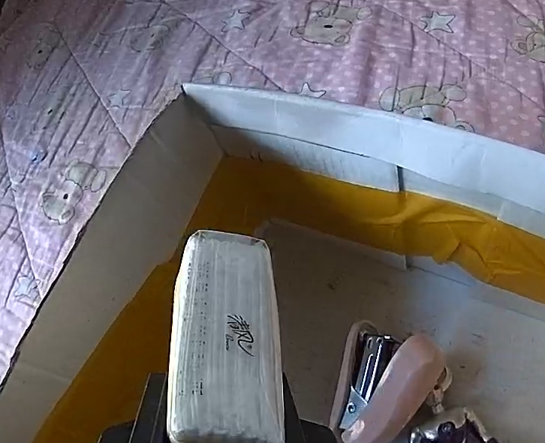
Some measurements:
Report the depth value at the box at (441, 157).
About 14.7 cm
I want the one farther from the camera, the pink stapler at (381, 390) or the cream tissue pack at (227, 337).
The pink stapler
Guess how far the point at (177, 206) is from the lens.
About 20.4 cm
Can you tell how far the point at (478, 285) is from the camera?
About 22.5 cm
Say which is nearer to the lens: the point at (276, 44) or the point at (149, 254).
The point at (149, 254)
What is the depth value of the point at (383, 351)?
About 20.6 cm
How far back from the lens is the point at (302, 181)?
About 21.1 cm
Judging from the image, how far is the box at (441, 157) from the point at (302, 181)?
About 7.8 cm
